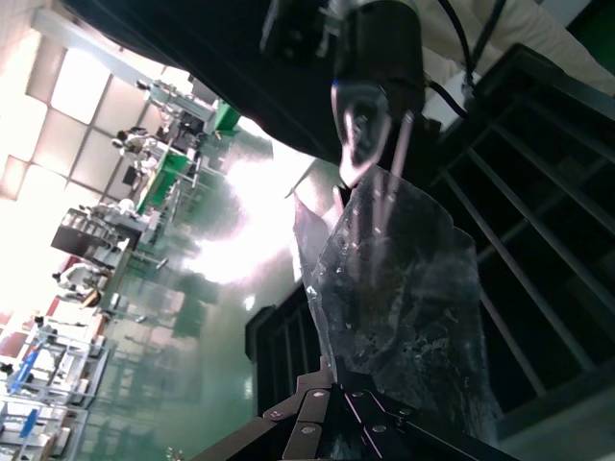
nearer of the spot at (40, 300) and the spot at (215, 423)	The spot at (215, 423)
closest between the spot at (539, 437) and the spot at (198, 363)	The spot at (539, 437)
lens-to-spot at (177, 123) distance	725 centimetres
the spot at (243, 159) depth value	487 centimetres
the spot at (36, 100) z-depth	693 centimetres
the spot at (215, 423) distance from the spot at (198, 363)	78 centimetres
